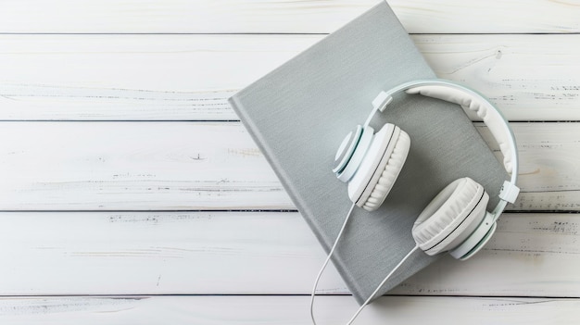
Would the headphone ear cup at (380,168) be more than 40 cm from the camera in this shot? Yes
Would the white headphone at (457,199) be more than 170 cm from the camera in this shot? No
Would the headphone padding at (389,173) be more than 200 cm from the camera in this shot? No
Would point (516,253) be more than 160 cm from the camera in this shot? No
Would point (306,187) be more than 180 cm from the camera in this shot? No
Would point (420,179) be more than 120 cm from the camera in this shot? No
